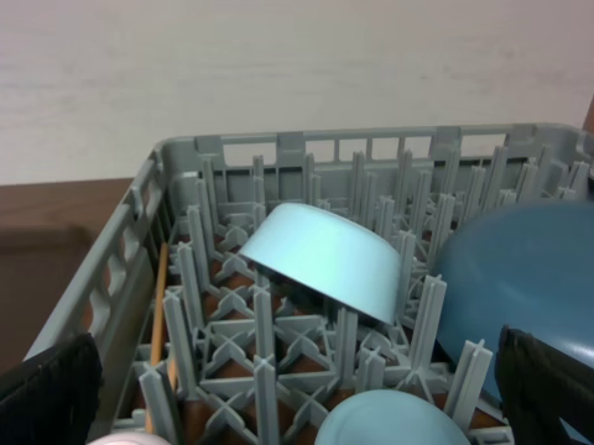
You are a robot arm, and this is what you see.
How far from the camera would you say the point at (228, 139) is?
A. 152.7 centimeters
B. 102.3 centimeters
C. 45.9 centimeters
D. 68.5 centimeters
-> C
